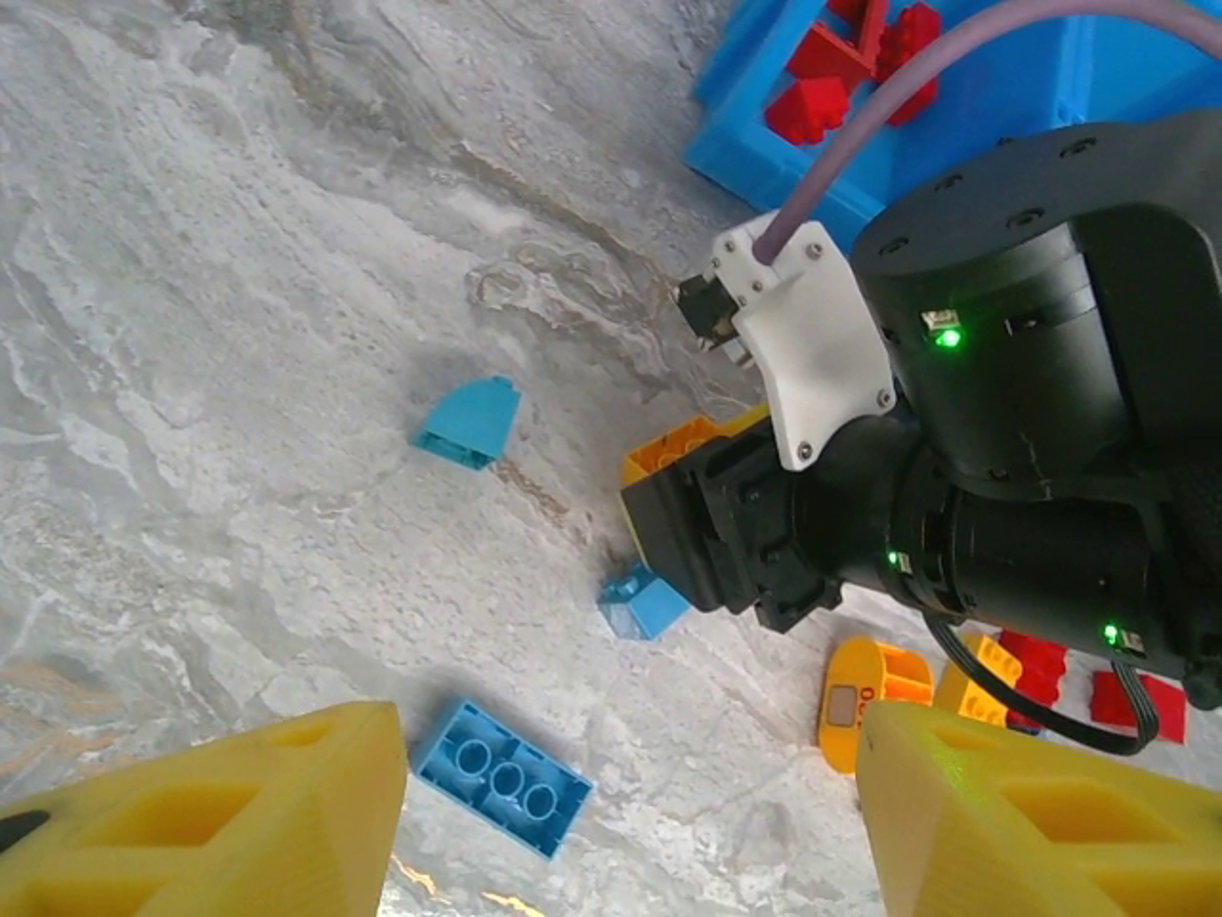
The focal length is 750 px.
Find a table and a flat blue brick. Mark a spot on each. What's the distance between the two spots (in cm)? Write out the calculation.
Table: at (231, 251), depth ≈ 29.1 cm
Flat blue brick: at (501, 774), depth ≈ 28.3 cm
Gap across the image ≈ 22.7 cm
Depth gap = 29.1 - 28.3 = 0.8 cm
Total distance = √(gap across the image² + depth gap²) = √(22.7² + 0.8²) = 22.7 cm
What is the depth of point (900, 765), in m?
0.080
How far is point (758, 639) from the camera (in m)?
0.362
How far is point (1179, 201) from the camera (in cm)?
11.8
